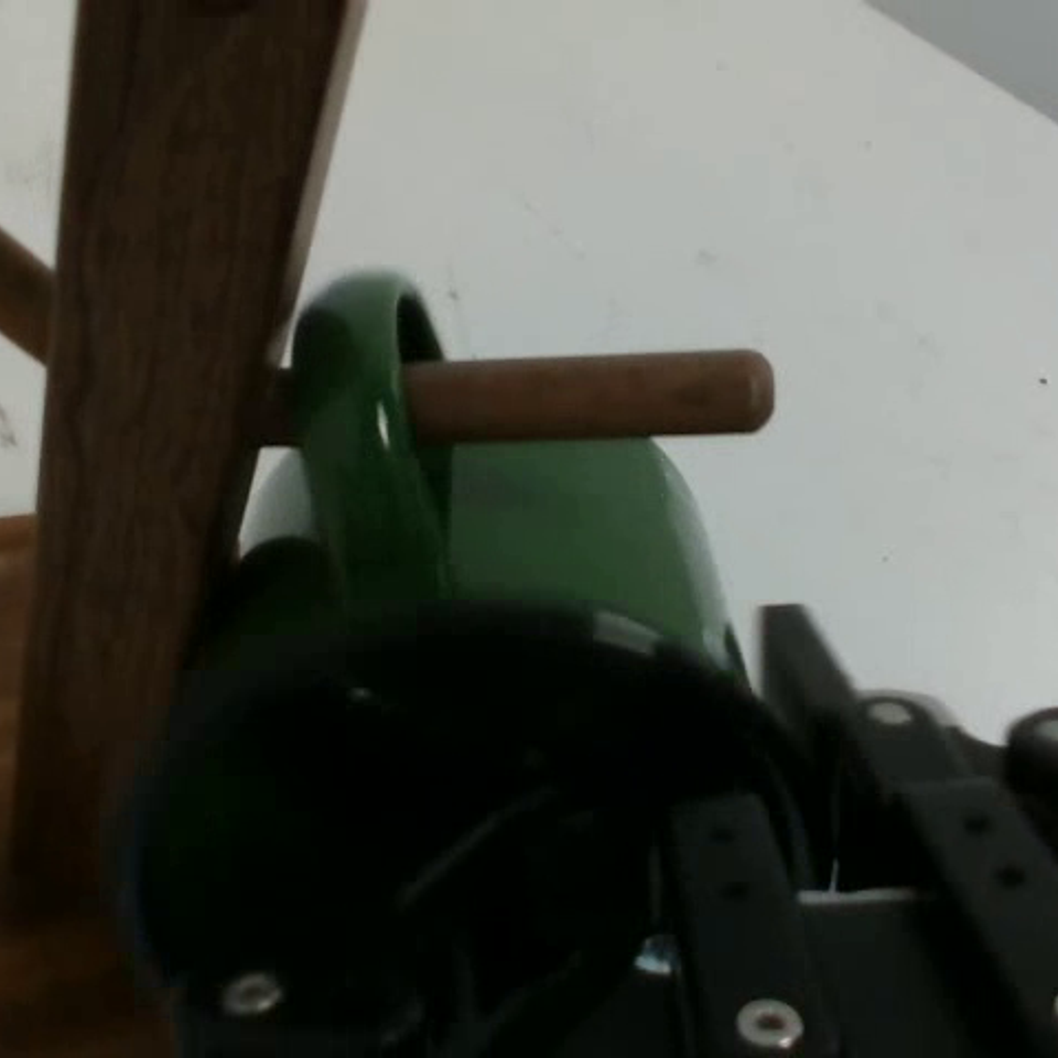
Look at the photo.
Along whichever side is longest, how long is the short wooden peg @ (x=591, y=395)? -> 4.5 centimetres
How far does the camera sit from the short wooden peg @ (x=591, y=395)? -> 15.4 centimetres
